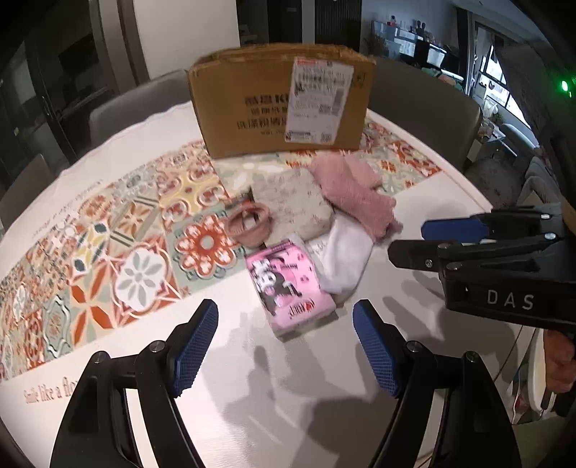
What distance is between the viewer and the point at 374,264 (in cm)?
20.3

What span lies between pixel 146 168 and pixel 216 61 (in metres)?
0.23

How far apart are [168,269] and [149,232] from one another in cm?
6.8

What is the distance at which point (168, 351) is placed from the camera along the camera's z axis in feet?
0.23

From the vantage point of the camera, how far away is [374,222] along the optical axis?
197 millimetres

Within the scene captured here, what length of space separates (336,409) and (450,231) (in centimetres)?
16.0

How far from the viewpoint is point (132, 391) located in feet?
0.44

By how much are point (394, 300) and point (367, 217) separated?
82 millimetres

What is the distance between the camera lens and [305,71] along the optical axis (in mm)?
199

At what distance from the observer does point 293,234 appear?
190 mm

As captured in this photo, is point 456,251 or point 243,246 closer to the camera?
point 456,251

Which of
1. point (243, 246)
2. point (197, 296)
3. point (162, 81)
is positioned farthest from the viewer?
point (162, 81)

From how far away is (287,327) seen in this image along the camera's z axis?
0.15 metres

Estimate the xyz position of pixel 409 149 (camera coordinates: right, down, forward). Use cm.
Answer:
(21.8, -16.8, 32.0)

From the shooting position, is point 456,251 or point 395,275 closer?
point 456,251

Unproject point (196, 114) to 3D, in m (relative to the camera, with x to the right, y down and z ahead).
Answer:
(-0.115, -0.170, 0.235)

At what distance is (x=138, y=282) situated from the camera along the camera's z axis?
0.650 feet

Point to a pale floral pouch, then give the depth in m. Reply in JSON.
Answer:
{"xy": [295, 205], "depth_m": 0.222}
